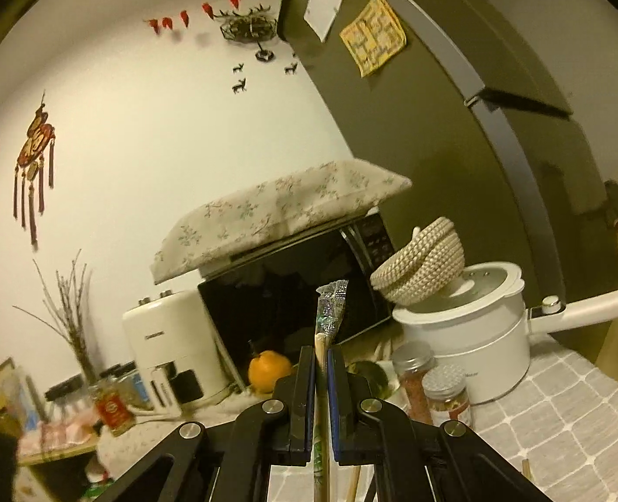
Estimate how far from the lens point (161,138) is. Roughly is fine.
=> 860 millimetres
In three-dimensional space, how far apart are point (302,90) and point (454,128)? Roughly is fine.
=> 742 millimetres
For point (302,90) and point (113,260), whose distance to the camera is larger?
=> Point (302,90)
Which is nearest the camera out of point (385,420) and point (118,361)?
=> Point (385,420)
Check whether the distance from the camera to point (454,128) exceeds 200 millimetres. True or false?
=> True
